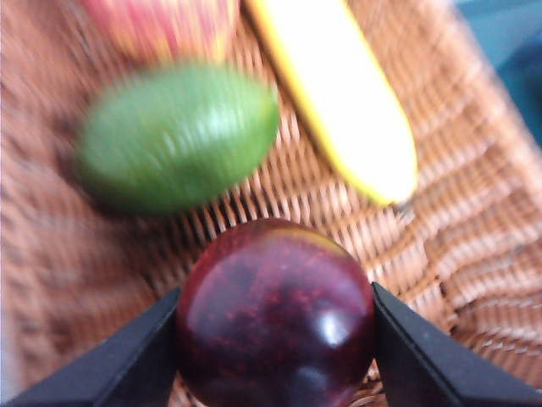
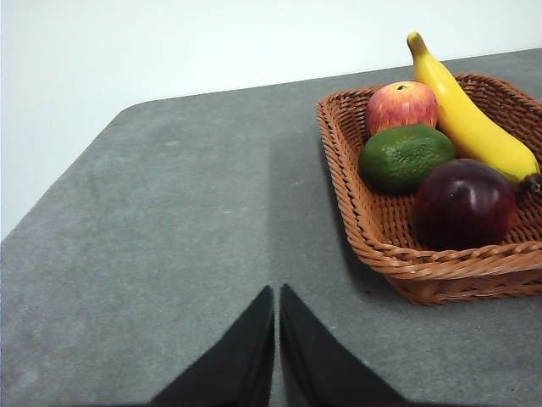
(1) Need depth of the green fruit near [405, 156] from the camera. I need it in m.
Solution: 0.313 m
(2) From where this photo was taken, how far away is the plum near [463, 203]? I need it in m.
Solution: 0.240 m
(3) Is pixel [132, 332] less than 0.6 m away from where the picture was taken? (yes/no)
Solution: yes
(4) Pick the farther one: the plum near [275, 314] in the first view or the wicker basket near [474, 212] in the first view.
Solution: the wicker basket
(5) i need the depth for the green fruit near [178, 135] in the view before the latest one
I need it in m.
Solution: 0.139 m
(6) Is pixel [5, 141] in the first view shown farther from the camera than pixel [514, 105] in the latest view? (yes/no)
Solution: no
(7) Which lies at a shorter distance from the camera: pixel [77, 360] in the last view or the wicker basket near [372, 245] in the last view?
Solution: the wicker basket near [372, 245] in the last view
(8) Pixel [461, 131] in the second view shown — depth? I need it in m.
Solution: 0.352 m
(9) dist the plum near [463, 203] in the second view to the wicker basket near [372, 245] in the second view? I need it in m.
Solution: 0.071 m
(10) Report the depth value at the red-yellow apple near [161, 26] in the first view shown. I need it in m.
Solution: 0.152 m
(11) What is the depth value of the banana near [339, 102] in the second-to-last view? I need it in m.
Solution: 0.168 m
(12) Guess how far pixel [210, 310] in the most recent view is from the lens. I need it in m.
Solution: 0.271 m
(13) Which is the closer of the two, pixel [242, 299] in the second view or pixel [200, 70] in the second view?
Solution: pixel [242, 299] in the second view
